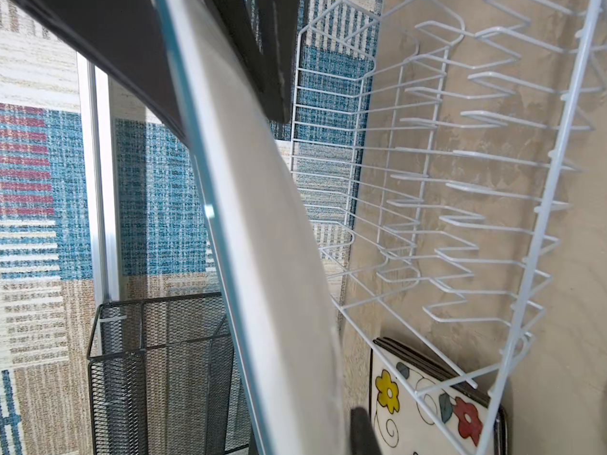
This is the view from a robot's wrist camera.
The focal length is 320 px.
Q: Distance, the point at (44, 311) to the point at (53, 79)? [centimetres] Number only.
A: 29.4
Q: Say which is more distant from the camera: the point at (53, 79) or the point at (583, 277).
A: point at (53, 79)
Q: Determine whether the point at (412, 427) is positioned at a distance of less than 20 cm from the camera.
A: No
